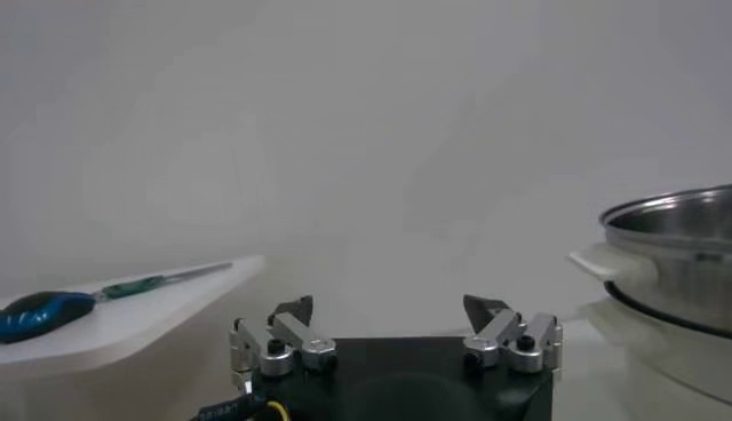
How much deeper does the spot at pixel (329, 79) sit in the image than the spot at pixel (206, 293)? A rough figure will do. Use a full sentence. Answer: From the viewpoint, the spot at pixel (329, 79) is farther than the spot at pixel (206, 293) by approximately 199 millimeters.
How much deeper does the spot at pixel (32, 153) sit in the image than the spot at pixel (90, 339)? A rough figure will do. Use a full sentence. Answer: From the viewpoint, the spot at pixel (32, 153) is farther than the spot at pixel (90, 339) by approximately 346 millimeters.
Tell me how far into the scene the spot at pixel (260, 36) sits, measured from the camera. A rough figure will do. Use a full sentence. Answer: The camera sees the spot at pixel (260, 36) at a depth of 620 millimeters.
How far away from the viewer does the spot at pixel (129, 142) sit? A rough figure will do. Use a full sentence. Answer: Relative to the camera, the spot at pixel (129, 142) sits at a depth of 654 millimeters.
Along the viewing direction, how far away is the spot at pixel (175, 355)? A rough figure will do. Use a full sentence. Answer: Seen from the camera, the spot at pixel (175, 355) lies at a depth of 712 millimeters.
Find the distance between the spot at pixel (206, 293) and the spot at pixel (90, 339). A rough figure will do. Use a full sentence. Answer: A straight line from the spot at pixel (206, 293) to the spot at pixel (90, 339) would be 122 millimeters long.
